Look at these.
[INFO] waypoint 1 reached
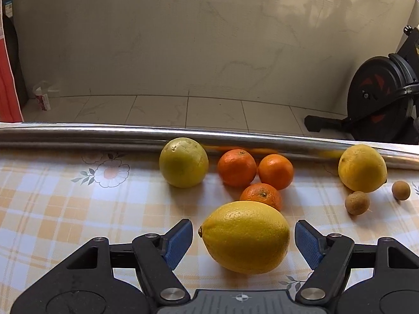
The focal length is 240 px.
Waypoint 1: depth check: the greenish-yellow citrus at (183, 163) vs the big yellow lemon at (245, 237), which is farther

The greenish-yellow citrus.

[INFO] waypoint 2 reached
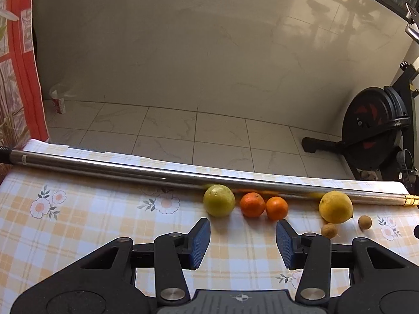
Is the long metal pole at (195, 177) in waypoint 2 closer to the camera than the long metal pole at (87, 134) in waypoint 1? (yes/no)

No.

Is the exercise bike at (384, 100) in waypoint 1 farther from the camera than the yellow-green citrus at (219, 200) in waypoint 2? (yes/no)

Yes.

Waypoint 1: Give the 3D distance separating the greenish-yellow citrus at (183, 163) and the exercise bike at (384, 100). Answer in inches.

~39.7 inches.

